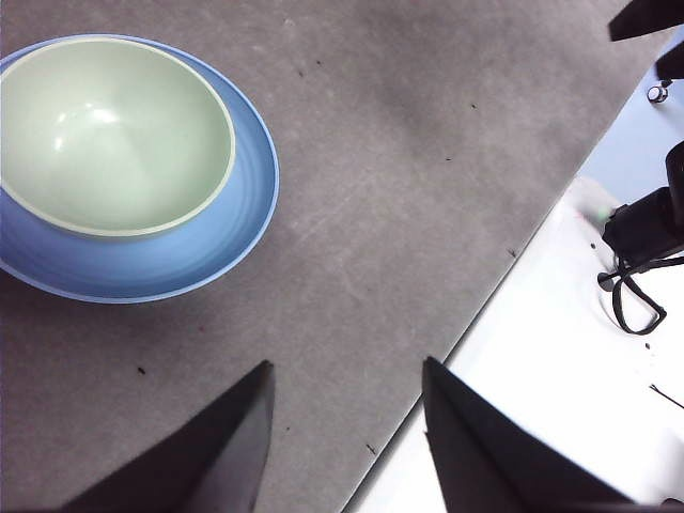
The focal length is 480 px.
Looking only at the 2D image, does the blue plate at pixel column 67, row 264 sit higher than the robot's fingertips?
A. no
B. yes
B. yes
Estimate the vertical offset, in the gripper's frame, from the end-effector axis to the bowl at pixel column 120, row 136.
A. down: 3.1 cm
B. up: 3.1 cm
B. up: 3.1 cm
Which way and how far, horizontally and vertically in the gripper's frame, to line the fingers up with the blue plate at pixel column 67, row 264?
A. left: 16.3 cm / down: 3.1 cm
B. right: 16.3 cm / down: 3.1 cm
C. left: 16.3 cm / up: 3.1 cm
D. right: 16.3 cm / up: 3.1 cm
A. left: 16.3 cm / down: 3.1 cm
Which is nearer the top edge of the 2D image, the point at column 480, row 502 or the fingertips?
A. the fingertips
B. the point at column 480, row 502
A. the fingertips
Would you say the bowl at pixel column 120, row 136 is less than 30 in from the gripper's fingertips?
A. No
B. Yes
B. Yes
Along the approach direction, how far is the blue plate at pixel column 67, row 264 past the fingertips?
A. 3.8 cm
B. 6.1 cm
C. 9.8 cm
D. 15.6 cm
D. 15.6 cm
